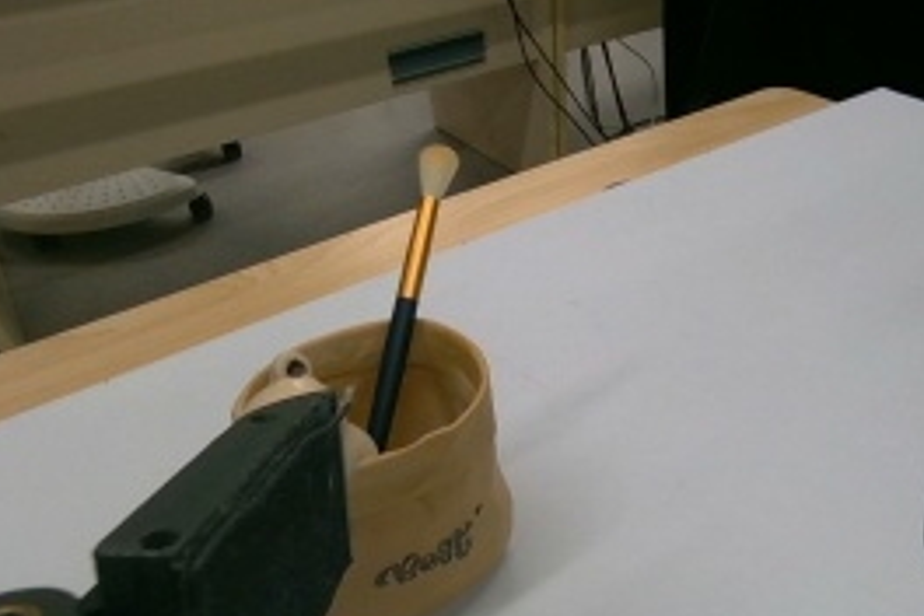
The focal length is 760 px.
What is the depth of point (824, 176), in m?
0.499
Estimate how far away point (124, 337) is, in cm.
42.4
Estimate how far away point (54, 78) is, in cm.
115.2
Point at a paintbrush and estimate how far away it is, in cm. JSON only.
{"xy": [383, 407], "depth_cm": 25.2}
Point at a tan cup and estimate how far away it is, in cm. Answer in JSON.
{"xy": [428, 488], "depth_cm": 22.1}
